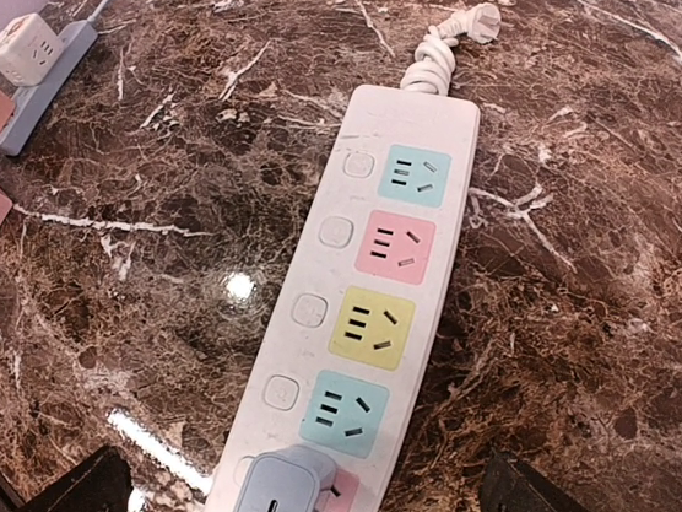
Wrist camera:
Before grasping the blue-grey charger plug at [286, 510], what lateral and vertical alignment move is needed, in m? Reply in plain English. 0.007 metres to the left and 0.049 metres down to line up with the blue-grey charger plug at [286, 510].
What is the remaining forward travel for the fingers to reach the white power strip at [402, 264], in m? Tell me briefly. Something like 0.117 metres.
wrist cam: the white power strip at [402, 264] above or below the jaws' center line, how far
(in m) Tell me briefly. 0.002 metres up.
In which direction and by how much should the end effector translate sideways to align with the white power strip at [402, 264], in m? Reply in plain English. 0.046 metres to the right to line up with the white power strip at [402, 264].
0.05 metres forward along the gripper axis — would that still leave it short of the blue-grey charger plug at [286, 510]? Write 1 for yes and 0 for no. 0
